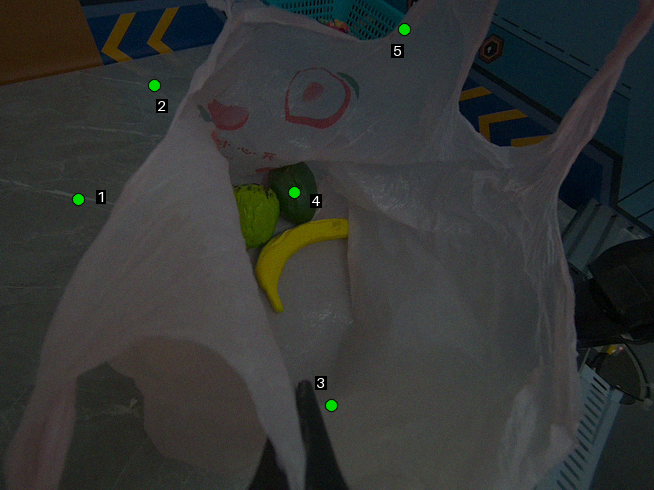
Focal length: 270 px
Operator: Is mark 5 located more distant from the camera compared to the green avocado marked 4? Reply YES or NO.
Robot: NO
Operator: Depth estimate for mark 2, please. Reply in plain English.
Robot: The z-distance from the camera to mark 2 is 45.0 cm.
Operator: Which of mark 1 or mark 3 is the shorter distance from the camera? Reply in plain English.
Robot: Mark 1 and mark 3 differ in depth, and the closer of them is mark 3.
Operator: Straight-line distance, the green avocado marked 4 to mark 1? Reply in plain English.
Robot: Measured point to point, the green avocado marked 4 and mark 1 are 27.4 cm apart.
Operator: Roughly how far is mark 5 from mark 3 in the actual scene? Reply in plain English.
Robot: In the real scene, mark 5 and mark 3 are separated by 30.1 cm, point to point.
